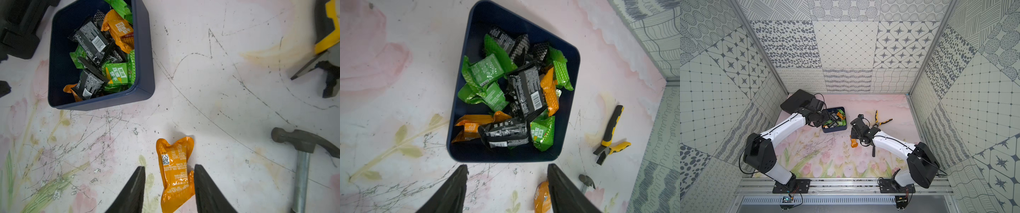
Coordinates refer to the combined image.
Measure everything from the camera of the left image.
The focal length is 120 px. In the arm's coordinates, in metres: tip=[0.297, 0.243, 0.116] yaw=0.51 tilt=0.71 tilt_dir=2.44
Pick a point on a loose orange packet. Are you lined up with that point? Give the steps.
Loose orange packet: pixel (174, 166)
Going straight down, the gripper lands at: (184, 154)
Error right in the picture: about -0.013 m
Error up in the picture: about -0.015 m
Picture right, in the arm's axes = (cos(yaw), sin(yaw)) = (cos(0.51), sin(0.51)) = (0.873, 0.488)
Picture up, in the arm's axes = (-sin(yaw), cos(yaw)) = (-0.488, 0.873)
Move = error right * picture right + error up * picture up = -0.013 * (0.873, 0.488) + (-0.015) * (-0.488, 0.873) = (-0.004, -0.019) m
Target = tip + move = (0.297, 0.243) + (-0.004, -0.019) = (0.293, 0.224) m
Distance to move = sqrt((-0.004)^2 + (-0.019)^2) = 0.019 m
Lined up (within 0.02 m)? 0.019 < 0.02, so yes
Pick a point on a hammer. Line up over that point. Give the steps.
Hammer: pixel (301, 145)
Going straight down, the gripper lands at: (184, 154)
Error right in the picture: about 0.137 m
Error up in the picture: about 0.016 m
Picture right, in the arm's axes = (cos(yaw), sin(yaw)) = (cos(0.51), sin(0.51)) = (0.873, 0.488)
Picture up, in the arm's axes = (-sin(yaw), cos(yaw)) = (-0.488, 0.873)
Move = error right * picture right + error up * picture up = 0.137 * (0.873, 0.488) + 0.016 * (-0.488, 0.873) = (0.112, 0.081) m
Target = tip + move = (0.297, 0.243) + (0.112, 0.081) = (0.409, 0.324) m
Distance to move = sqrt(0.112^2 + 0.081^2) = 0.138 m
Lined up before the move (within 0.02 m)? 0.138 >= 0.02, so no
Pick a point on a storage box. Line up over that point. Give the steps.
Storage box: pixel (144, 64)
Going straight down, the gripper lands at: (184, 154)
Error right in the picture: about -0.058 m
Error up in the picture: about 0.126 m
Picture right, in the arm's axes = (cos(yaw), sin(yaw)) = (cos(0.51), sin(0.51)) = (0.873, 0.488)
Picture up, in the arm's axes = (-sin(yaw), cos(yaw)) = (-0.488, 0.873)
Move = error right * picture right + error up * picture up = -0.058 * (0.873, 0.488) + 0.126 * (-0.488, 0.873) = (-0.112, 0.082) m
Target = tip + move = (0.297, 0.243) + (-0.112, 0.082) = (0.185, 0.325) m
Distance to move = sqrt((-0.112)^2 + 0.082^2) = 0.139 m
Lined up before the move (within 0.02 m)? 0.139 >= 0.02, so no
